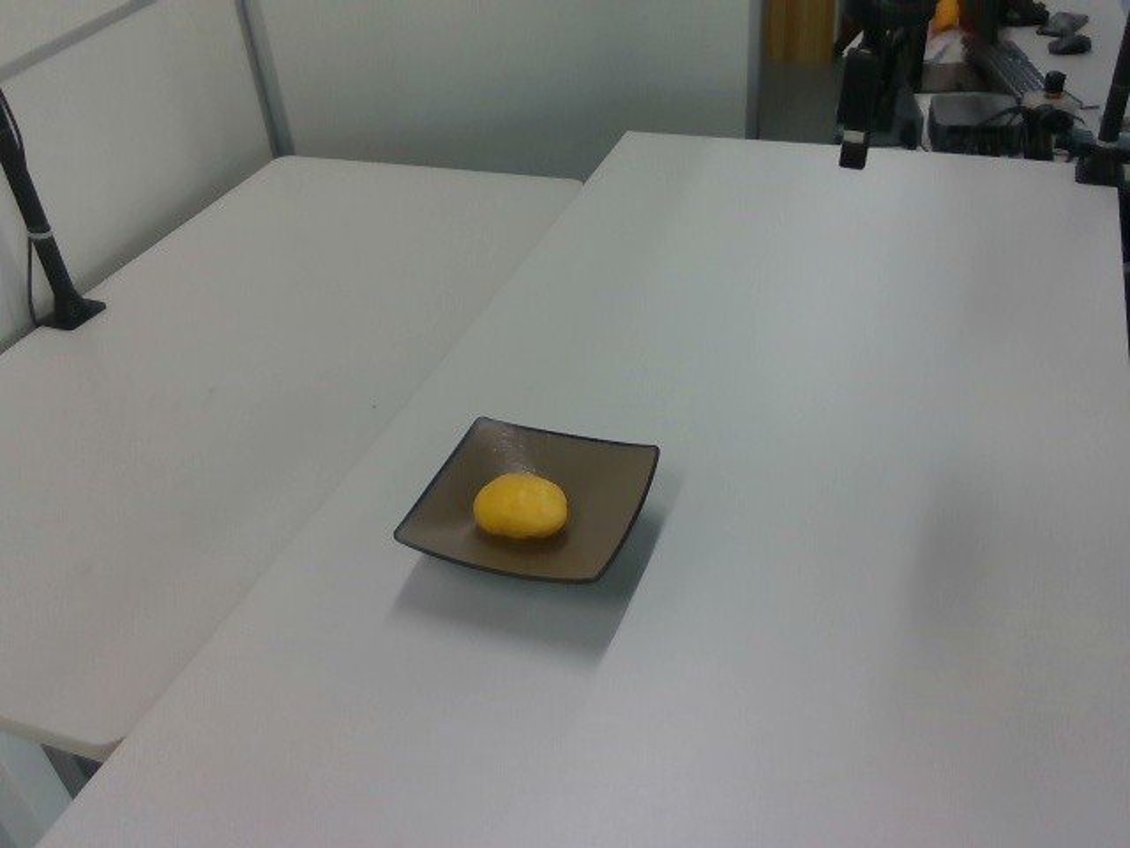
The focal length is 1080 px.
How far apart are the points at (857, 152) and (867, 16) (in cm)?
10.8
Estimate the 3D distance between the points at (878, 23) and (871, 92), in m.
0.056
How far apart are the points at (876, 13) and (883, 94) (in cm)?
6.5
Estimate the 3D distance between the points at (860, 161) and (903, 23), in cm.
11.4
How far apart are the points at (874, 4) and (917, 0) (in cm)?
3.3
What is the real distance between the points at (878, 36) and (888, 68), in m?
0.032
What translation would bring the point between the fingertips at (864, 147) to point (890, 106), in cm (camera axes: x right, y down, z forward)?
2.8, -4.0, 1.3
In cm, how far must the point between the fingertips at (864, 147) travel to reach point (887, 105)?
5.0
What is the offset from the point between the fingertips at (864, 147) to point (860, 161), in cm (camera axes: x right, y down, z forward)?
-1.5, 2.3, -4.3
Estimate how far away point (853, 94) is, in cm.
87.1
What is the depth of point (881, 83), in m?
0.892
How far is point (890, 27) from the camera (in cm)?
86.4
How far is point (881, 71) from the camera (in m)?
0.890
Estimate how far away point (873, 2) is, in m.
0.858
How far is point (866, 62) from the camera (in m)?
0.856
